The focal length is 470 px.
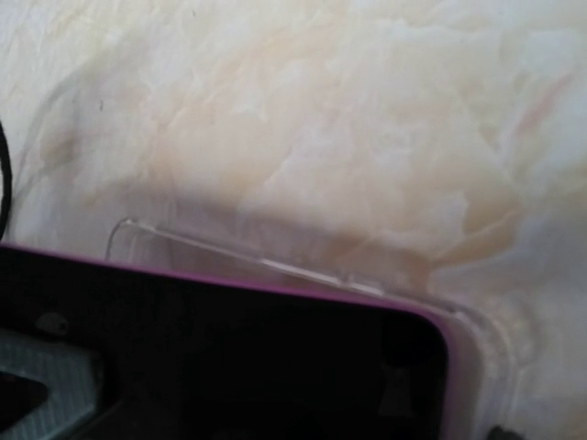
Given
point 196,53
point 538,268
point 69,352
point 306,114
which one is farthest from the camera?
point 196,53

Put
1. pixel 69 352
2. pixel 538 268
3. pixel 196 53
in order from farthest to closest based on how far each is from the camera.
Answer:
1. pixel 196 53
2. pixel 69 352
3. pixel 538 268

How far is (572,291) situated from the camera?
0.089 metres

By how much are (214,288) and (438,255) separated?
55mm

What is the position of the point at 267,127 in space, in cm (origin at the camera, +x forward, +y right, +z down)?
(14.8, -0.7, -3.0)

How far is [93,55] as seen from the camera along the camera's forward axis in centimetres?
23.5

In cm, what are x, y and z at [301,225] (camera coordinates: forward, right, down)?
(13.6, 0.4, 0.2)

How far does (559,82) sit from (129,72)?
7.09 inches

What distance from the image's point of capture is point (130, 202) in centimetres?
19.5

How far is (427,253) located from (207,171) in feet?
0.282

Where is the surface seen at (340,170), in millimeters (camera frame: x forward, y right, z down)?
(129, 14, -14)

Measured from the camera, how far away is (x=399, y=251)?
11.6 centimetres

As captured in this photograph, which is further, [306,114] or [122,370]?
[306,114]

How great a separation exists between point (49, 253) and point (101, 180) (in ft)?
0.297

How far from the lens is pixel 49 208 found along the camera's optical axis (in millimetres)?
251

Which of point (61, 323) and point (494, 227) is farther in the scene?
point (61, 323)

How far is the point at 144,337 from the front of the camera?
0.117m

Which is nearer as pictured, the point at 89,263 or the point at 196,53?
the point at 89,263

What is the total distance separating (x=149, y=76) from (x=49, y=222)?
0.372 feet

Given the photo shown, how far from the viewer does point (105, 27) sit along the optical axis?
23.1cm

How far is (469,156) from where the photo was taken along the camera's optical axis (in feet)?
0.348

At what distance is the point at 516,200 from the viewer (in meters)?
0.098
